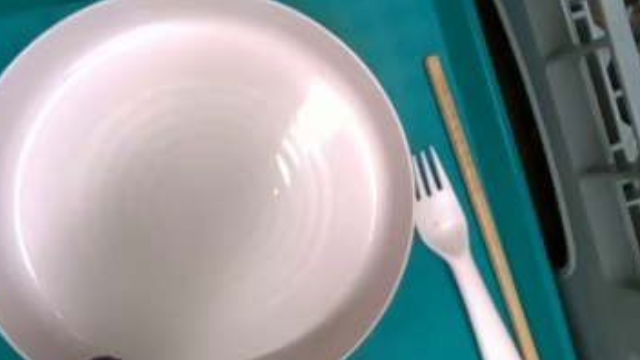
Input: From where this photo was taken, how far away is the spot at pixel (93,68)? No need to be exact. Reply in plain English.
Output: Measured from the camera, the spot at pixel (93,68) is 269 mm away.
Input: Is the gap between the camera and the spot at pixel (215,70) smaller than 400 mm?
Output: Yes.
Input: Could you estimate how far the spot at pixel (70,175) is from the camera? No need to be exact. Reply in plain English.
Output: The range from the camera to the spot at pixel (70,175) is 272 mm.
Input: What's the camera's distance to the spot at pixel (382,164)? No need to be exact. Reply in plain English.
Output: Judging by eye, the spot at pixel (382,164) is 279 mm from the camera.
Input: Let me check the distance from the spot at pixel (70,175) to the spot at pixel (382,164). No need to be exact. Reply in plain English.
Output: Measured point to point, the spot at pixel (70,175) and the spot at pixel (382,164) are 136 mm apart.
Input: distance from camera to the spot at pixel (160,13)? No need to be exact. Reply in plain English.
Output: In this image, the depth of the spot at pixel (160,13) is roughly 266 mm.
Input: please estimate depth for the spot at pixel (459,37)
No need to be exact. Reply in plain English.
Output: The spot at pixel (459,37) is at a depth of 284 mm.
